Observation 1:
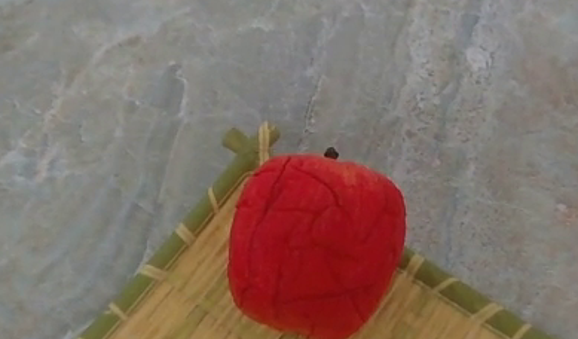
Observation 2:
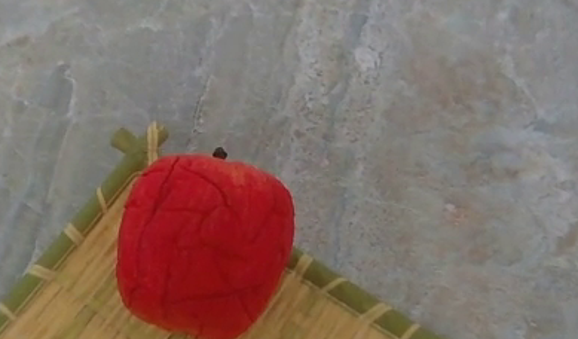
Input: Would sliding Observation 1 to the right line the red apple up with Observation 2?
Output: No
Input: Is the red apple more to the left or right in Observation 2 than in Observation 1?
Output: Left
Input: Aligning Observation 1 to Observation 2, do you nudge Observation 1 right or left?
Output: Left
